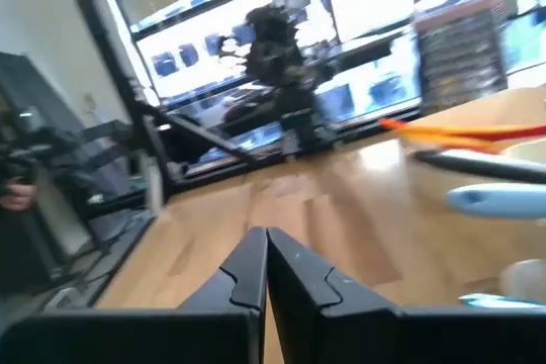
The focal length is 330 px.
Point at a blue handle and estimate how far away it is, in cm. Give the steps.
Pixel: (488, 200)
Endpoints: (501, 183), (501, 216)
Span in the image = 216 - 183 = 33 px
Actual span: about 2.0 cm
Distance from the camera = focal length * actual span / span in the image = 330 * 2.0 / 33 = 20.0 cm
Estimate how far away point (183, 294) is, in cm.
42.3
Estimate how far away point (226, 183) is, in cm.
76.3
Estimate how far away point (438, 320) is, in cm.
3.4
